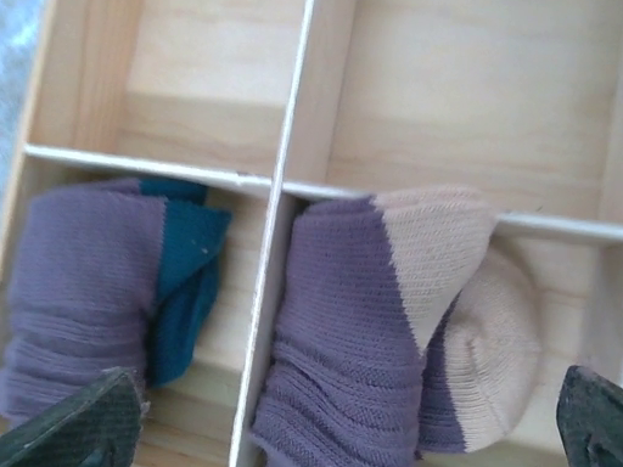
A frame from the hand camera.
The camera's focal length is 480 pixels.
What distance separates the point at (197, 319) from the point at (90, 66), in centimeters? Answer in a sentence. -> It's about 12.0 cm.
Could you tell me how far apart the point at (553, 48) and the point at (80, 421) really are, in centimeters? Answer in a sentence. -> I get 19.1 cm.
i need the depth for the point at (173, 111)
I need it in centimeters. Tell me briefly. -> Somewhere near 22.3 cm.
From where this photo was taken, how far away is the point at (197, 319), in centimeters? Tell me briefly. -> Approximately 19.0 cm.
